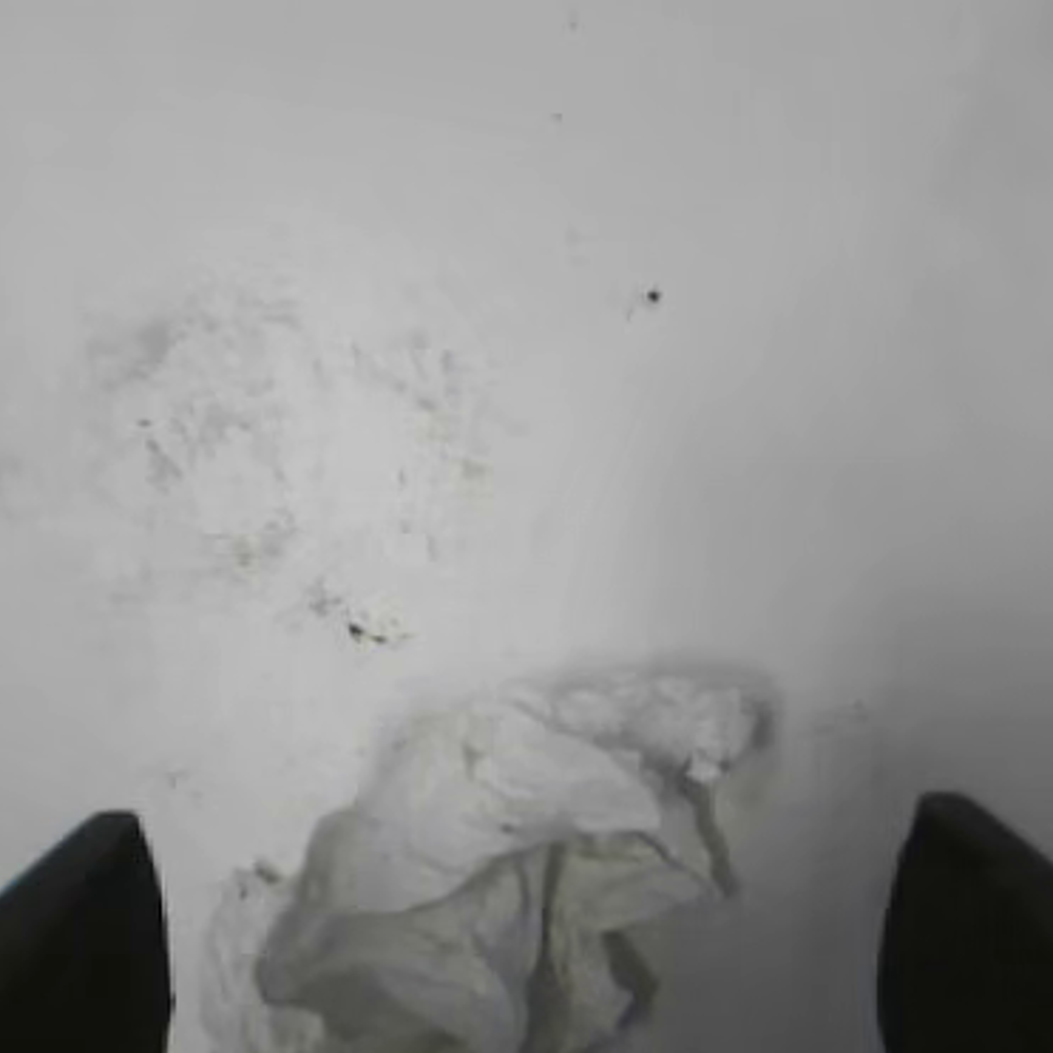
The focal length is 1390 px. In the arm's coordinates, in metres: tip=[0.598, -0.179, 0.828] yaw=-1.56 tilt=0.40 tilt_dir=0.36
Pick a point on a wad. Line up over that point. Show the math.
Wad: pixel (469, 923)
Going straight down, the gripper lands at: (580, 823)
Error right in the picture ≈ -0.012 m
Error up in the picture ≈ -0.012 m
Picture right, in the arm's axes = (cos(yaw), sin(yaw)) = (cos(-1.56), sin(-1.56)) = (0.011, -1.000)
Picture up, in the arm's axes = (-sin(yaw), cos(yaw)) = (1.000, 0.011)
Move = error right · picture right + error up · picture up = -0.012 · (0.011, -1.000) + (-0.012) · (1.000, 0.011) = (-0.012, 0.012) m
Target = tip + move = (0.598, -0.179) + (-0.012, 0.012) = (0.586, -0.167) m
Distance to move = √((-0.012)² + 0.012²) = 0.017 m
Lined up before moving (within 0.02 m)? 0.017 < 0.02, so yes
